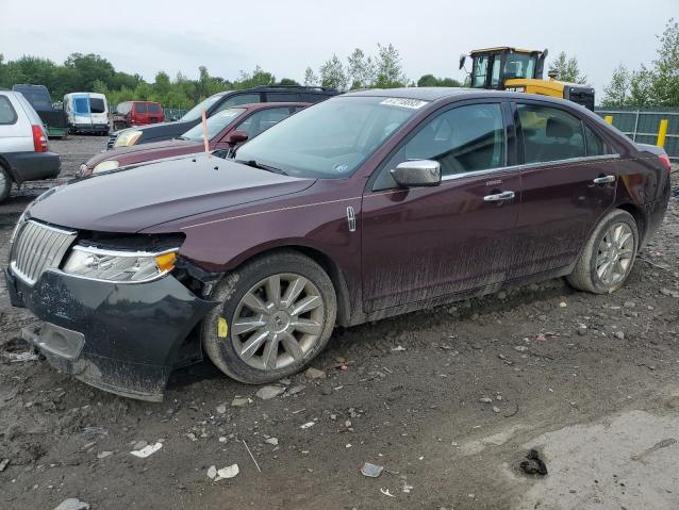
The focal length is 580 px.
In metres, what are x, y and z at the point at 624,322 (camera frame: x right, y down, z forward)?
(2.21, 0.52, 4.53)

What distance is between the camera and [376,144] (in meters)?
3.77

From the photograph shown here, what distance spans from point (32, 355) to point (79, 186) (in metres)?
1.11

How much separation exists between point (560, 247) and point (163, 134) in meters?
7.02

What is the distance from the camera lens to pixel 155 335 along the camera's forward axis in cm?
290

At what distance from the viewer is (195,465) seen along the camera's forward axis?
8.90 ft

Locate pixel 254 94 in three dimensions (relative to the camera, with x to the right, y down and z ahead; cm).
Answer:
(-157, -298, 1083)

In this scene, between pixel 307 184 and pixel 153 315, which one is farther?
pixel 307 184

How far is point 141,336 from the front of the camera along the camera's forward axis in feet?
9.48

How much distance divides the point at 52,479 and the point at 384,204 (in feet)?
7.39

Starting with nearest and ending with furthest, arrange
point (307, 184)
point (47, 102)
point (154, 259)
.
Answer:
1. point (154, 259)
2. point (307, 184)
3. point (47, 102)

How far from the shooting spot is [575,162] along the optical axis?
457 centimetres

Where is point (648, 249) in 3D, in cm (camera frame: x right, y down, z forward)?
(350, -6, 662)

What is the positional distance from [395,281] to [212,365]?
1256mm

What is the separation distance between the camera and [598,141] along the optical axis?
15.8 ft

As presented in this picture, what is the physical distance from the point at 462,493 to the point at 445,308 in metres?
2.23

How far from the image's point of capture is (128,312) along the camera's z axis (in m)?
2.86

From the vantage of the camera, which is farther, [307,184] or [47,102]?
[47,102]

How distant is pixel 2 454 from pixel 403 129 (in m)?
2.86

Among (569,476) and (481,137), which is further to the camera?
(481,137)

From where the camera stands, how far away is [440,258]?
12.7 ft

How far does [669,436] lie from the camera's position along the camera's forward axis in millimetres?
3011

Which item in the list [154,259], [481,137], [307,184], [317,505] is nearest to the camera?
[317,505]
